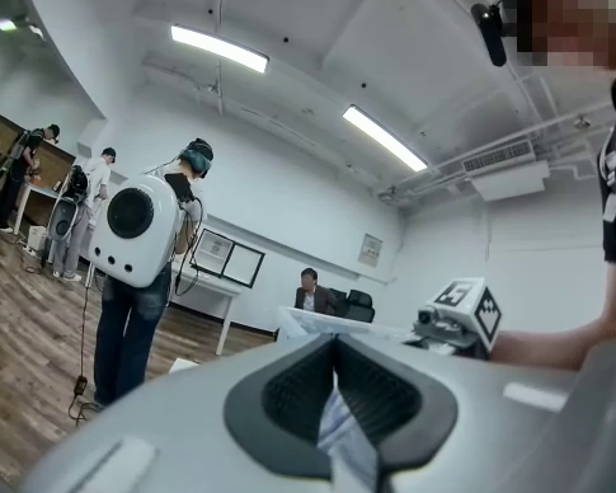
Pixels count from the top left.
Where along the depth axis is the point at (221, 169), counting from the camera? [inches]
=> Around 107.5 inches.
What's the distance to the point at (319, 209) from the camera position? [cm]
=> Its depth is about 319.2 centimeters.
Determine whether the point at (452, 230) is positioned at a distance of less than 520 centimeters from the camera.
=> yep
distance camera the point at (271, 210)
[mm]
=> 2958 millimeters from the camera.
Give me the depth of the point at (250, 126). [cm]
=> Approximately 283.4 centimeters.
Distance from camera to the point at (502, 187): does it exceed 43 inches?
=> yep
